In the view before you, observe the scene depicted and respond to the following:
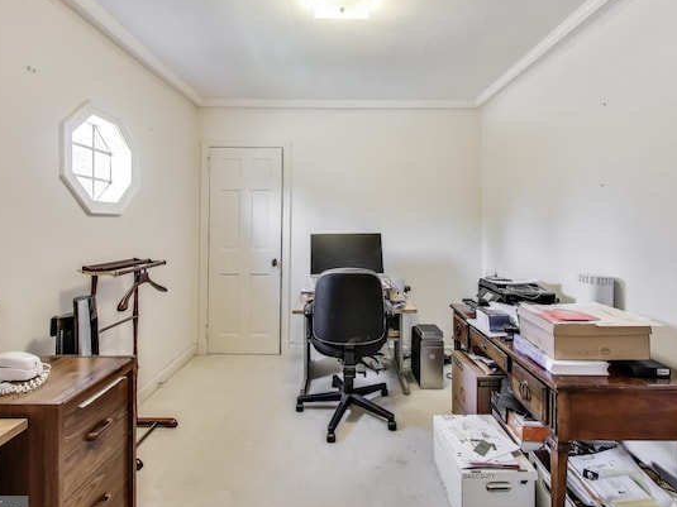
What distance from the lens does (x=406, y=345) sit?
11.3ft

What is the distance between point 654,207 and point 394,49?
186cm

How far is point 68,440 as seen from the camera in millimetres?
1174

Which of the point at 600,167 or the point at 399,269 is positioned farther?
the point at 399,269

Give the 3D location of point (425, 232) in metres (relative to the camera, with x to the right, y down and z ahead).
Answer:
(0.89, -0.22, 3.57)

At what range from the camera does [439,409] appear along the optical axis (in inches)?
100

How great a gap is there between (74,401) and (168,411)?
1.50m

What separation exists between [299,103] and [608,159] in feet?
8.66

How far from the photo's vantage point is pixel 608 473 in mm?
1432

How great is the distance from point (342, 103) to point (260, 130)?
2.84ft

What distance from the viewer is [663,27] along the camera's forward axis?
60.6 inches

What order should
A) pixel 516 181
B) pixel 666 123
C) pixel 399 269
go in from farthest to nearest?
pixel 399 269
pixel 516 181
pixel 666 123

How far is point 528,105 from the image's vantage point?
267 centimetres

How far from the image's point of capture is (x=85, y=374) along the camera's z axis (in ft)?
4.51

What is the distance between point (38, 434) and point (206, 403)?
1.61 metres

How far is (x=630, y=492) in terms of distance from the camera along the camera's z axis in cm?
133

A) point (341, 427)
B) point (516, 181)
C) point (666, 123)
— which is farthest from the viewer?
point (516, 181)

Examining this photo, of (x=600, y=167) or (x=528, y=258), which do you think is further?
(x=528, y=258)

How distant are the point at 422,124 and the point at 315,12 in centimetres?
179

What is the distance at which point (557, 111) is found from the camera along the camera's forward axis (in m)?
2.29

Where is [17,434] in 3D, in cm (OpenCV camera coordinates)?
(-96, 54, 107)

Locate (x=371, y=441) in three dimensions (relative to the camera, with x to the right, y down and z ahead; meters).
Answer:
(0.20, 1.16, 2.16)

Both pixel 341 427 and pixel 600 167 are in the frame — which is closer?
pixel 600 167
